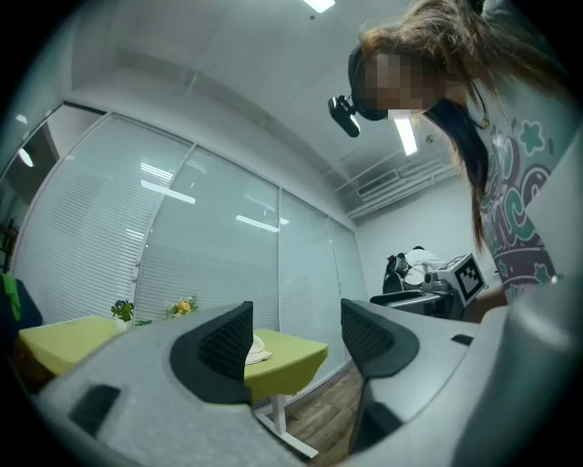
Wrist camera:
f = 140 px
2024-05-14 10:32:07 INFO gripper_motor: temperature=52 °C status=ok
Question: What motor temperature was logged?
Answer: 52 °C

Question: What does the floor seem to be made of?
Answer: It seems to be made of wood or wood-look planks.

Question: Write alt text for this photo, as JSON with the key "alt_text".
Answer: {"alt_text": "Fisheye view past two gripper jaws of a room with covered tables, glass partitions with blinds, and a long-haired person leaning in at the right."}

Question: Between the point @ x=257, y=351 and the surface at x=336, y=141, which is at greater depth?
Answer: the surface at x=336, y=141

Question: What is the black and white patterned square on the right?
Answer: A square visual marker

